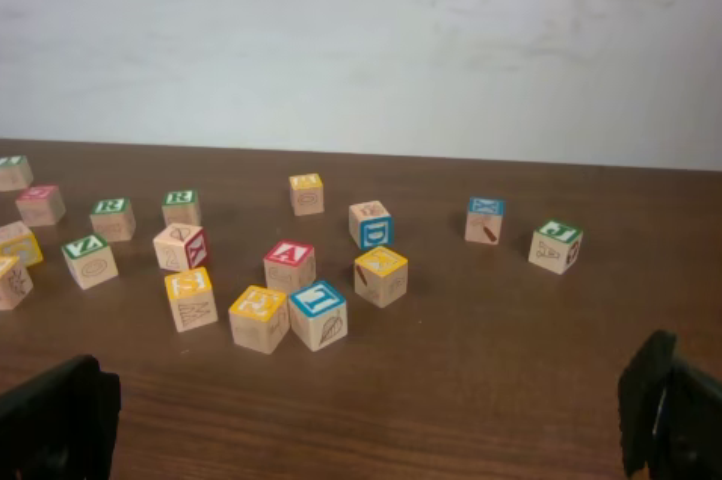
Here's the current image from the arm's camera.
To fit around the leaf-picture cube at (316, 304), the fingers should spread 42 millimetres.
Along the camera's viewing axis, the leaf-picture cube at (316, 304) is 336 millimetres out.
